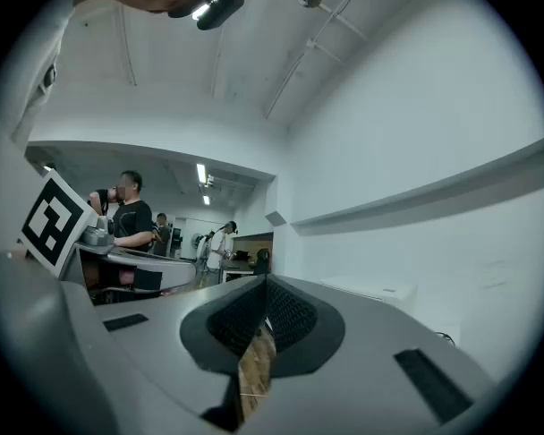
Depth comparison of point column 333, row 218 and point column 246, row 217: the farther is point column 246, row 217.
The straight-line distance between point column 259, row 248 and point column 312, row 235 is 6 feet.
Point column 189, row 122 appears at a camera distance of 5 feet.
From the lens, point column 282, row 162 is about 6 feet away.
